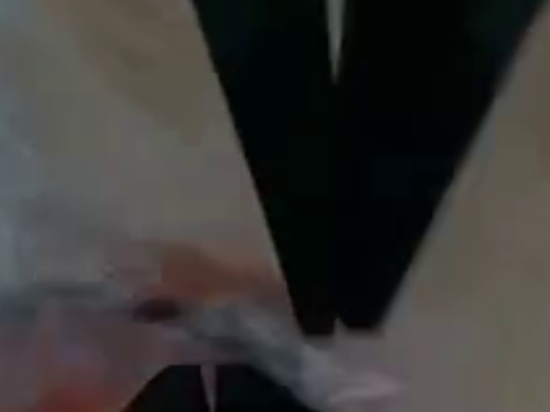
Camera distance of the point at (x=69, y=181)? 0.216 meters from the camera.
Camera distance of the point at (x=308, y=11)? 0.083 meters from the camera.
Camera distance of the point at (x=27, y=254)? 0.213 meters from the camera.
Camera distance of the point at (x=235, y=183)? 0.225 meters from the camera.
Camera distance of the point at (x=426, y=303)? 0.233 meters from the camera.
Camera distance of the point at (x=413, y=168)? 0.092 meters from the camera.
